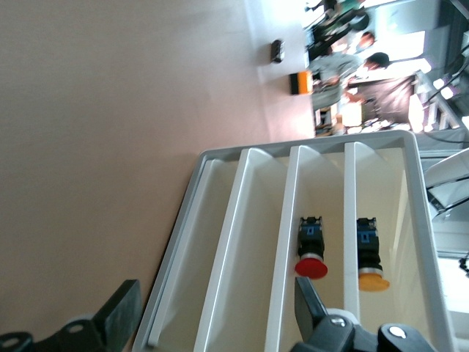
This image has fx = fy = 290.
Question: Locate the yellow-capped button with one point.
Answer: x=370, y=258

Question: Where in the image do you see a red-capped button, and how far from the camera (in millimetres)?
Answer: x=311, y=251, 347 mm

